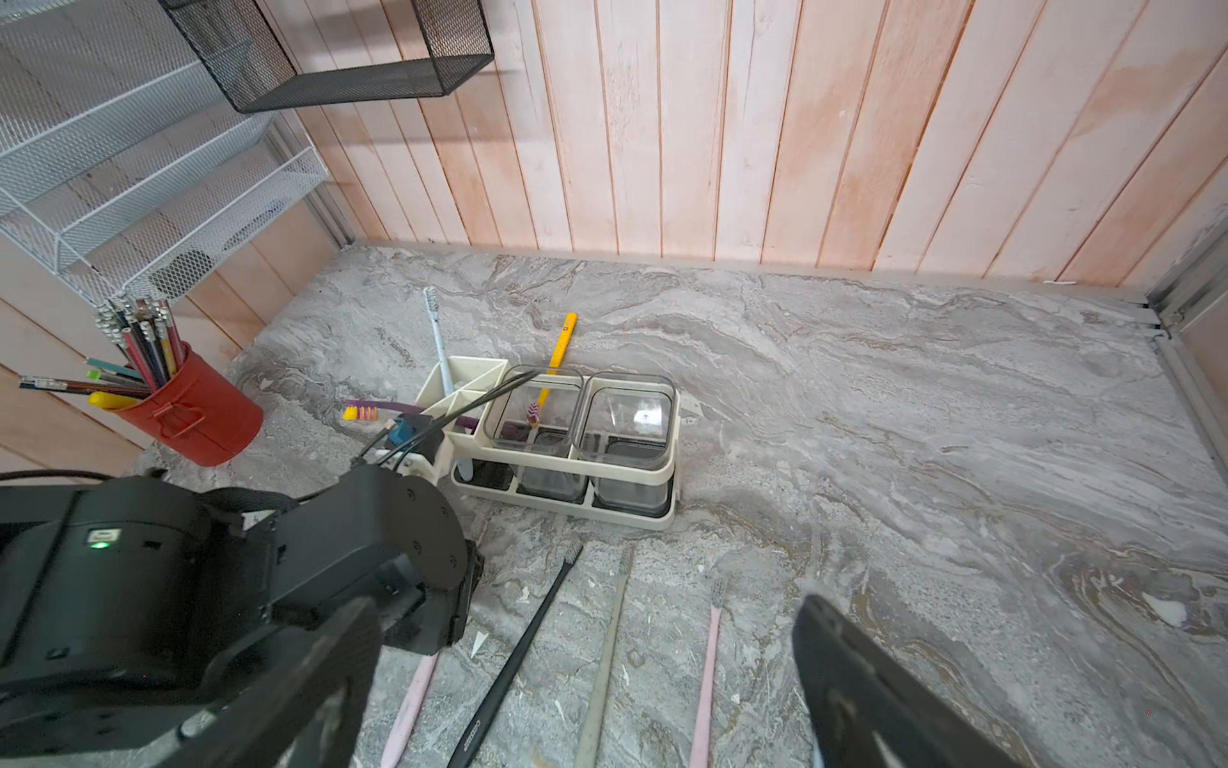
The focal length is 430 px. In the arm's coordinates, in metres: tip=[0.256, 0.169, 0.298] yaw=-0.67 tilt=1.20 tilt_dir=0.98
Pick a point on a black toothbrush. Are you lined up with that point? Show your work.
Black toothbrush: at (480, 726)
Spot straight below the gripper: (666, 740)
Gap right in the picture ≈ -0.140 m
Gap up in the picture ≈ 0.008 m
Picture right, in the arm's axes = (cos(yaw), sin(yaw)) = (cos(-0.67), sin(-0.67)) = (0.784, -0.621)
Picture up, in the arm's axes = (-sin(yaw), cos(yaw)) = (0.621, 0.784)
Move = gap right × picture right + gap up × picture up = -0.140 × (0.784, -0.621) + 0.008 × (0.621, 0.784) = (-0.105, 0.093) m
Goal = tip + move = (0.256, 0.169) + (-0.105, 0.093) = (0.151, 0.262) m
Length of the move = √((-0.105)² + 0.093²) = 0.140 m
Lined up (within 0.02 m)? 0.140 ≥ 0.02, so no
